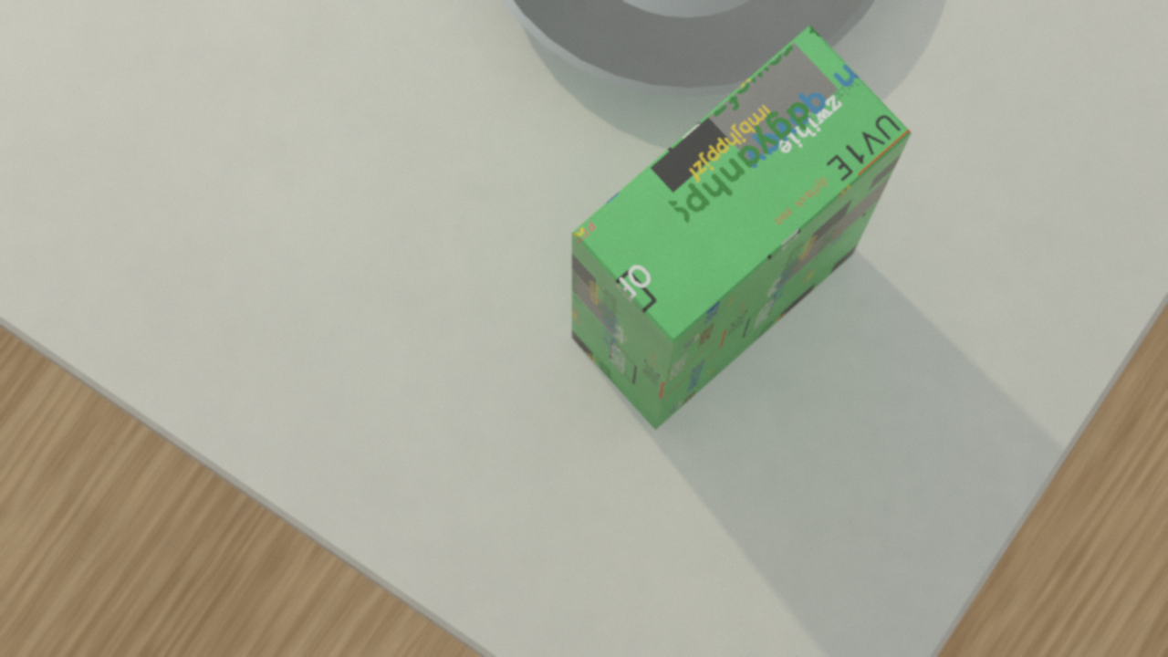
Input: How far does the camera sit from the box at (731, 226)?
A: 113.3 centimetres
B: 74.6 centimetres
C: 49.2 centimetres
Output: B
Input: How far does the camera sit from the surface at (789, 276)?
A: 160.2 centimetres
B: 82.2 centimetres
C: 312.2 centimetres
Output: B
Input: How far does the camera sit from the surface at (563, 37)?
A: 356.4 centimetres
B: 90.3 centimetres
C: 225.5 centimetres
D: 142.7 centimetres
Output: B
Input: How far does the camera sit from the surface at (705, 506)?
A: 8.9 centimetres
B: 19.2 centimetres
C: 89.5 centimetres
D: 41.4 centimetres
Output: C
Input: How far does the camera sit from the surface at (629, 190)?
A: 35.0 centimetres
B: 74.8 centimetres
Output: B
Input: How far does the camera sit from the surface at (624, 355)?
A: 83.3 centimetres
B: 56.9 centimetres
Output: A
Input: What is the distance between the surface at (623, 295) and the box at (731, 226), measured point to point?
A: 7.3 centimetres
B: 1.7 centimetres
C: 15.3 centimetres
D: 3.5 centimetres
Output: D
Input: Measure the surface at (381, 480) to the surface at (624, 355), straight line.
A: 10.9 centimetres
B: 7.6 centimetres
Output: A
